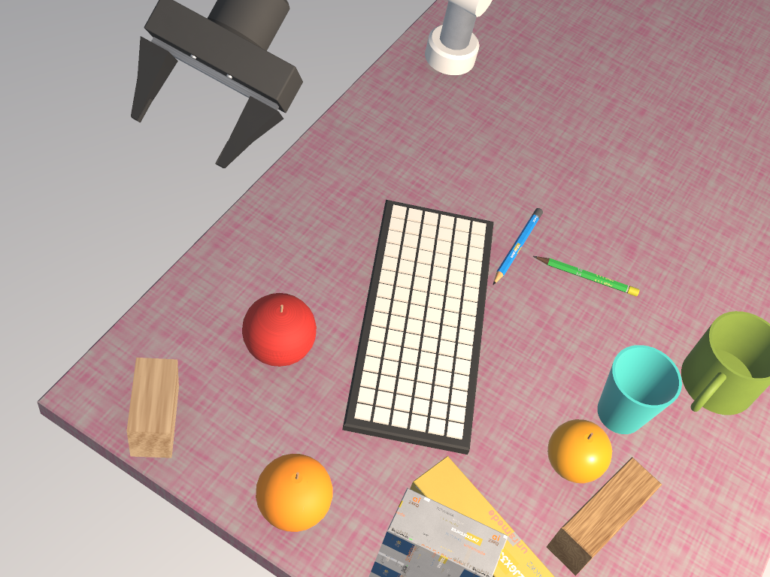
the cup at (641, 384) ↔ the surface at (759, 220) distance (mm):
338
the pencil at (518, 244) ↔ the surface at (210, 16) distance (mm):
491
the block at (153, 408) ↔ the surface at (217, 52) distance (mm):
340
